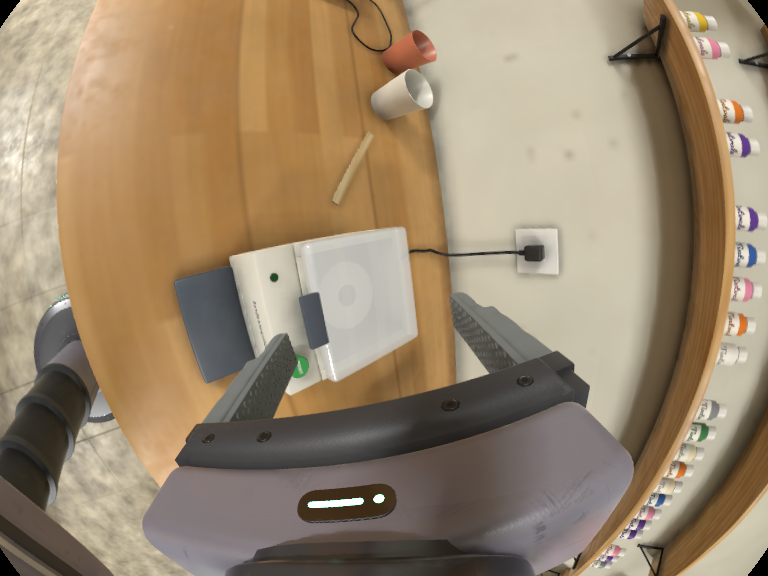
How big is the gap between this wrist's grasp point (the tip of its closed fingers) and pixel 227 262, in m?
0.208

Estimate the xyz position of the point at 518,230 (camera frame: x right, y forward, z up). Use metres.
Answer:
(0.249, 0.470, 0.107)

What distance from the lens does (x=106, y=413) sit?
1.640 feet

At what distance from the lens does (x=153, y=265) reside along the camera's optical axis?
22.4 centimetres

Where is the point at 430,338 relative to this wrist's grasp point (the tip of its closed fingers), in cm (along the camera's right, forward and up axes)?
(10.6, 39.1, -7.7)

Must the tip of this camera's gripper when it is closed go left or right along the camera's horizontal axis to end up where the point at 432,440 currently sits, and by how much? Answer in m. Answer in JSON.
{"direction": "right", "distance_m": 0.019}

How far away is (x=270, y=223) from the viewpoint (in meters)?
0.321

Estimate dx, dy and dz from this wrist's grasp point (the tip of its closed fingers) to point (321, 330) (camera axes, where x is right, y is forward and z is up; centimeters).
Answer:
(-4.8, 6.4, -1.0)

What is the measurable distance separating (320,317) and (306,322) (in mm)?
15

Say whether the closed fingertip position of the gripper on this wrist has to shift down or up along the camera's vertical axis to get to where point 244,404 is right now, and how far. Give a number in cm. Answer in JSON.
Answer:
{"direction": "down", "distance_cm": 2.2}

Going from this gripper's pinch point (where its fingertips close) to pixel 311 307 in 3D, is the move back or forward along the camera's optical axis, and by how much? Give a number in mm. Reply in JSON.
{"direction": "forward", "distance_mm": 55}

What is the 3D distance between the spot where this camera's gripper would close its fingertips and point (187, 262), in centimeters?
22.4

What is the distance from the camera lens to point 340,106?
0.374m

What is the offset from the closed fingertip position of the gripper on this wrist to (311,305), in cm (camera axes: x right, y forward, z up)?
(-5.5, 5.5, 1.3)

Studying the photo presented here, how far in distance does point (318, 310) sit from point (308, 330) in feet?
0.066

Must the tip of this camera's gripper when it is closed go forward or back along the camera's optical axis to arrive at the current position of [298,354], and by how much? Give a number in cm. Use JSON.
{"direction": "forward", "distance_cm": 6.9}

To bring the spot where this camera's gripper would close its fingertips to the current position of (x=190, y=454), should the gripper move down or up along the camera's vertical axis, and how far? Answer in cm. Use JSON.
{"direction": "down", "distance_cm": 1.9}

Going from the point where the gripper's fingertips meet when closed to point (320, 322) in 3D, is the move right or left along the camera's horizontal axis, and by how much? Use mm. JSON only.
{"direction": "left", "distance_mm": 48}

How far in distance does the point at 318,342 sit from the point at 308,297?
4.3 cm

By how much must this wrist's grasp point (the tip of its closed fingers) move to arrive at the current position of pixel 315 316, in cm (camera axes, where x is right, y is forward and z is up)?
(-5.2, 5.9, 0.3)
